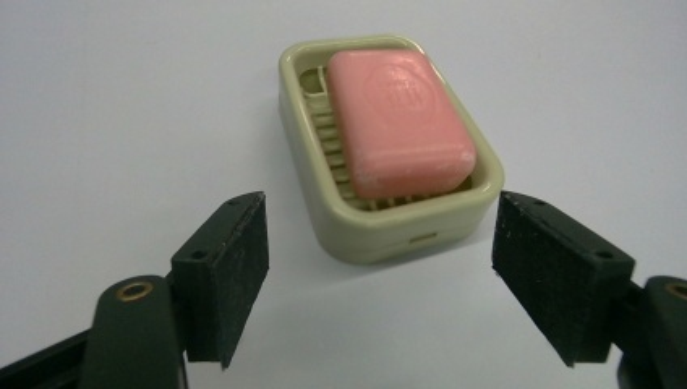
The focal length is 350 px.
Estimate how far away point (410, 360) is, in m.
0.140
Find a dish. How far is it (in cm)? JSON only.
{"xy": [381, 222], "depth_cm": 13.8}
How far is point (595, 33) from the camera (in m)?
0.291
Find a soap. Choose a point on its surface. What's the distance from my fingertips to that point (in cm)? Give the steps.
Where the fingertips would meet: pixel (373, 218), depth ~ 11.4 cm
Soap: pixel (397, 122), depth ~ 14.6 cm
Ahead = object depth - fingertip depth = 14.6 - 11.4 = 3.2 cm
Right of the fingertips ~ 1.3 cm
Down from the fingertips ~ -3.7 cm
Straight-line distance = sqrt(ahead**2 + right**2 + down**2) = sqrt(3.2**2 + 1.3**2 + (-3.7)**2) = 5.1 cm
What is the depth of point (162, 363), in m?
0.050
